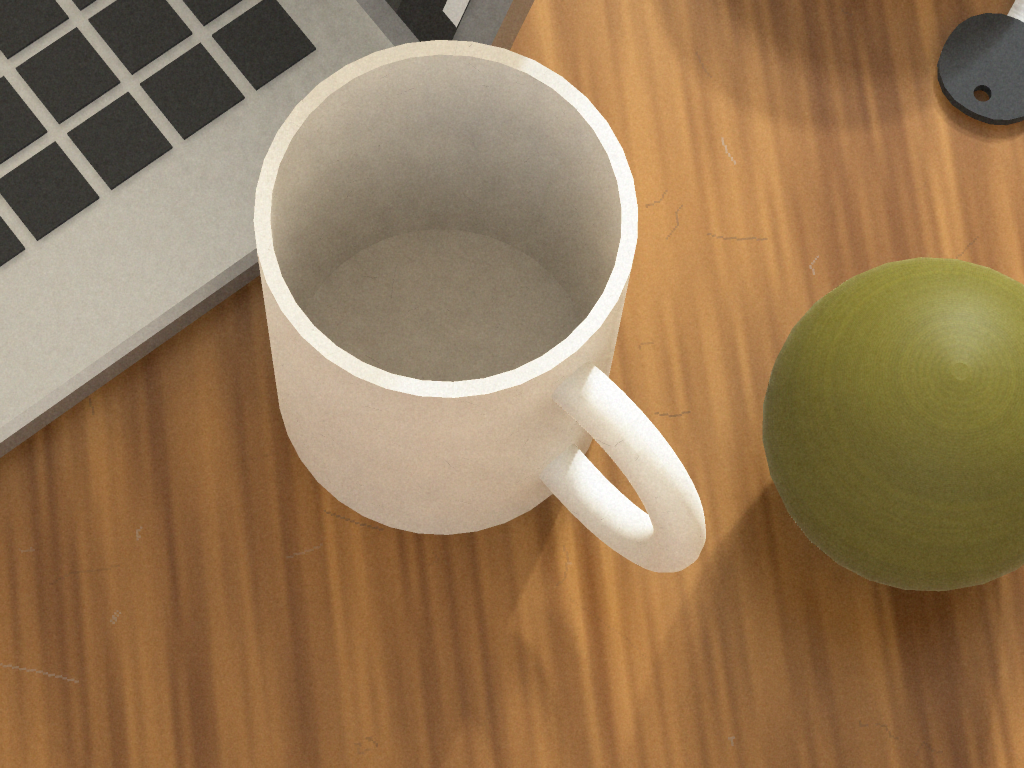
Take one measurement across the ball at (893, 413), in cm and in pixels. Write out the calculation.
Actual size: about 6.4 cm
Endpoints: (893, 262), (893, 586)
Size in the image = 586 - 262 = 324 px
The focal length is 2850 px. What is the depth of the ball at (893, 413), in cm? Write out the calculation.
Depth = focal length * actual size / size in the image = 2850 * 6.4 / 324 = 56.3 cm
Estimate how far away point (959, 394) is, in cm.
53.8
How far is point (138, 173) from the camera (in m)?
0.605
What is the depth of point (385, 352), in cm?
60.3
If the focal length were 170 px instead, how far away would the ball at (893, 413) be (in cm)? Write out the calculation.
Depth = focal length * actual size / size in the image = 170 * 6.4 / 324 = 3.4 cm
